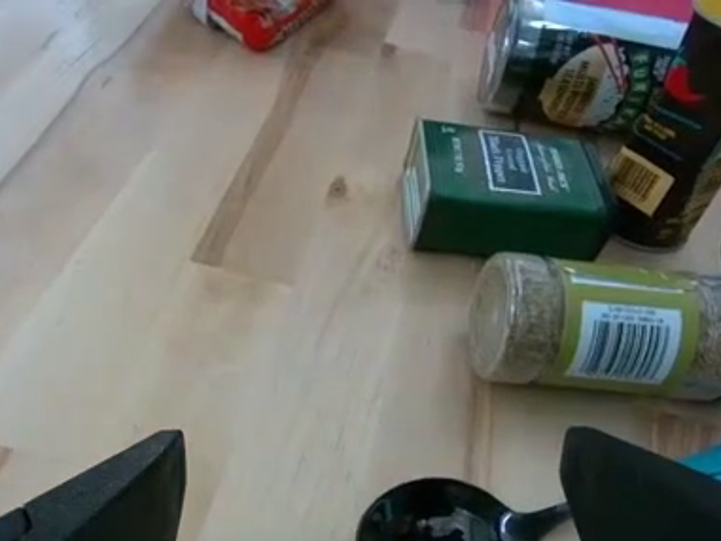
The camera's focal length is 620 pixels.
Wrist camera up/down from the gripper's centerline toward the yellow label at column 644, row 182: up
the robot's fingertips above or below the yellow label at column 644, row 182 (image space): below
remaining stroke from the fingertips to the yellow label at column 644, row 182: 175 millimetres
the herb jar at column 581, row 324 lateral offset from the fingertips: 73 millimetres right
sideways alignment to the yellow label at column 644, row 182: 130 millimetres right
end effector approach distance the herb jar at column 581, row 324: 89 millimetres
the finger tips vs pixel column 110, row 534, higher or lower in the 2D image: higher
